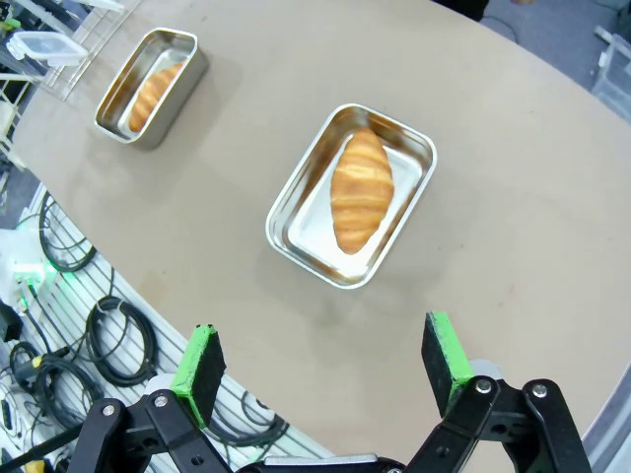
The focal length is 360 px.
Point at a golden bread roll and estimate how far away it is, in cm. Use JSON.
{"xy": [362, 186], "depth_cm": 37.1}
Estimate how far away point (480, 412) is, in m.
0.079
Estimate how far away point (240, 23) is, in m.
0.485
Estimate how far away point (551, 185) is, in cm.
37.6
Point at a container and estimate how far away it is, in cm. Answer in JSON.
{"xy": [299, 226], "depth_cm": 43.0}
